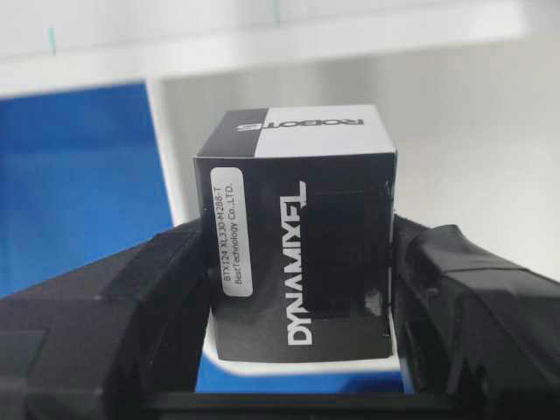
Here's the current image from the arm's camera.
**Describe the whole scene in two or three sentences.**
Dark gripper fingers come in from the left and right and hold a small, mostly black box with white lettering and a white panel on top. Behind it is a pale, white-edged area, with a bright blue surface showing at the left and bottom. A white strip with small green marks runs across the top of the view.

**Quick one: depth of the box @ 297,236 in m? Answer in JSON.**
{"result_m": 0.129}

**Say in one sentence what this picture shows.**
A gripper is holding a small black and white box above a pale area and a blue surface.

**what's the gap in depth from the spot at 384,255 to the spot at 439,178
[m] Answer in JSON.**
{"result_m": 0.210}

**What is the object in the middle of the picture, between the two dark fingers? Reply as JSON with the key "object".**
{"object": "small black DYNAMIXEL box"}

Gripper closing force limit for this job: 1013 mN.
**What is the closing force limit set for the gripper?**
The gripper's closing force limit is 1013 mN.

